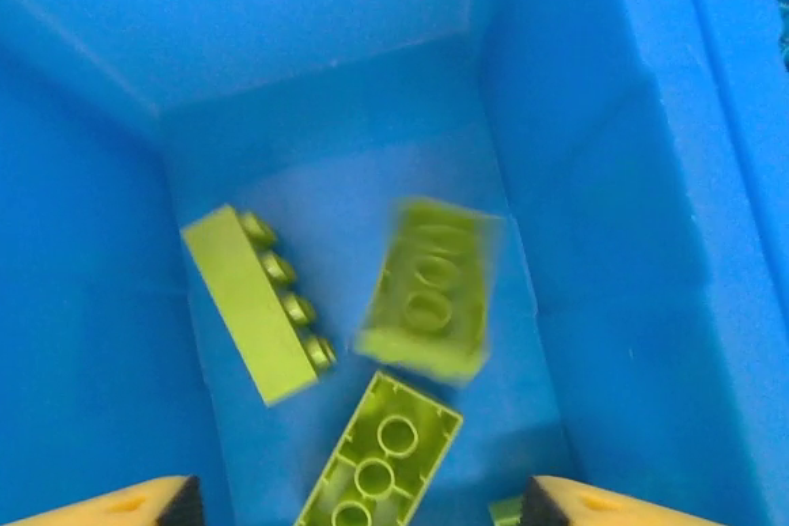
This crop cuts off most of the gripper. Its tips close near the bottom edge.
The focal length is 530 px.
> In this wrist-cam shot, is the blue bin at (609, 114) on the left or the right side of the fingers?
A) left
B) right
B) right
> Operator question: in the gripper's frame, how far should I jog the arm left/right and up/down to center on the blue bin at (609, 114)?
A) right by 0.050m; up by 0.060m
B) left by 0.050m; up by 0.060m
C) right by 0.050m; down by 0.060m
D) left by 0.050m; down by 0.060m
A) right by 0.050m; up by 0.060m
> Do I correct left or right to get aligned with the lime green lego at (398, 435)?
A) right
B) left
A) right
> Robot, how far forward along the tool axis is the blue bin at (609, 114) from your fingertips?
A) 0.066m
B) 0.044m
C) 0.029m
B) 0.044m
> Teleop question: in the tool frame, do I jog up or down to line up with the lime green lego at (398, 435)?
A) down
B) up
A) down
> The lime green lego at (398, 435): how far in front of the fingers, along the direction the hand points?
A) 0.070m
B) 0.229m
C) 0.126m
A) 0.070m
